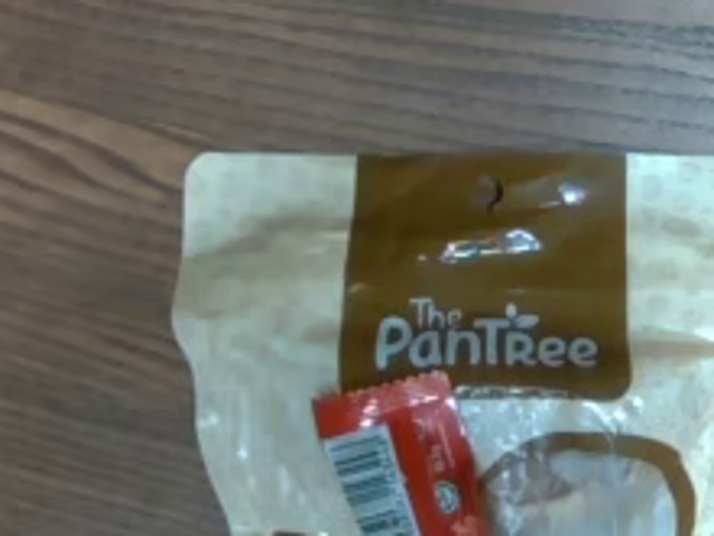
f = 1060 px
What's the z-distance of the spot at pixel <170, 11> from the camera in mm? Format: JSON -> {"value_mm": 281}
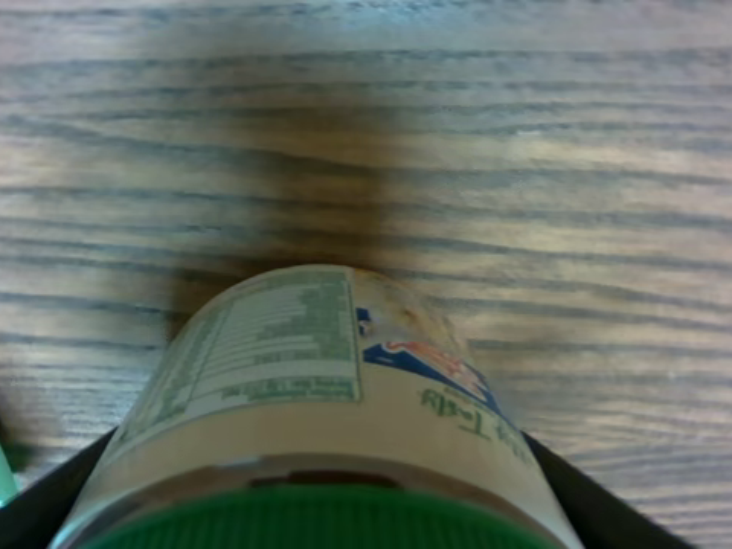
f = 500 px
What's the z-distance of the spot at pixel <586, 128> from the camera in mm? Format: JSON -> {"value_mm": 100}
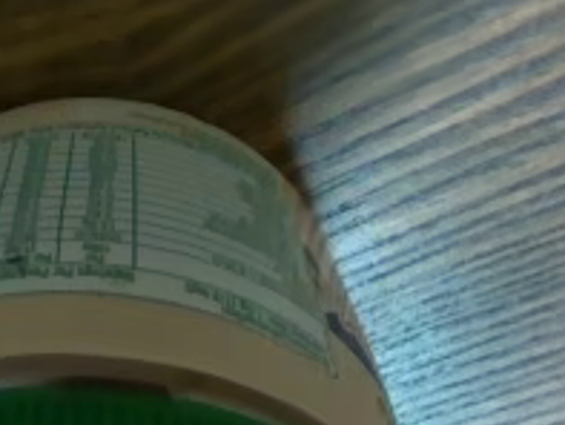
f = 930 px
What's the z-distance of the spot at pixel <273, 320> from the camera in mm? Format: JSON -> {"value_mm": 84}
